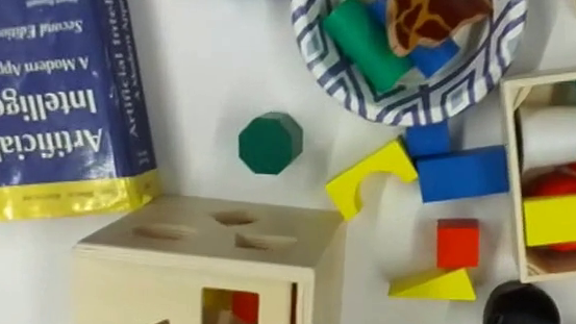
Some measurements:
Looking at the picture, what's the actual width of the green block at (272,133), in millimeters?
About 44 millimeters.
